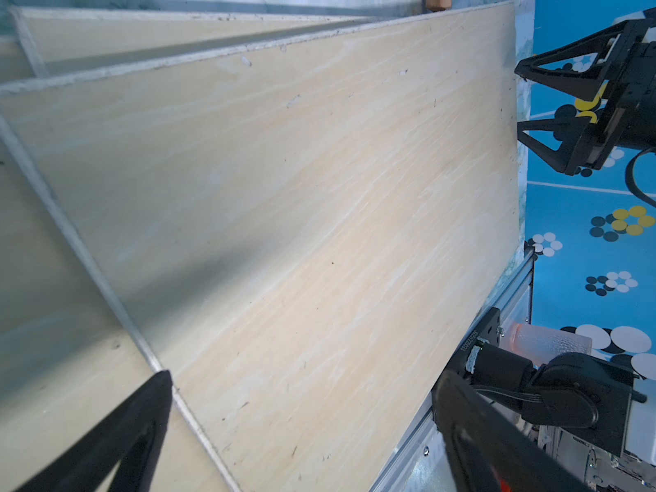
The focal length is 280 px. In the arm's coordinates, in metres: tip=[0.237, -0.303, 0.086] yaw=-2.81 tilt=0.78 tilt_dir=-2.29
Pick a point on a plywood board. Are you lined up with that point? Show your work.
Plywood board: at (284, 187)
Going straight down, the gripper lands at: (222, 326)
Gap right in the image ≈ 0.035 m
Gap up in the image ≈ 0.066 m
Image right, in the arm's axes = (cos(yaw), sin(yaw)) = (cos(-2.81), sin(-2.81)) = (-0.946, -0.326)
Image up, in the arm's axes = (-sin(yaw), cos(yaw)) = (0.326, -0.946)
Move = gap right * image right + gap up * image up = 0.035 * (-0.946, -0.326) + 0.066 * (0.326, -0.946) = (-0.012, -0.074) m
Target = tip + move = (0.237, -0.303) + (-0.012, -0.074) = (0.225, -0.377) m
Length of the move = sqrt((-0.012)^2 + (-0.074)^2) = 0.075 m
Lined up (within 0.02 m)? 0.075 >= 0.02, so no
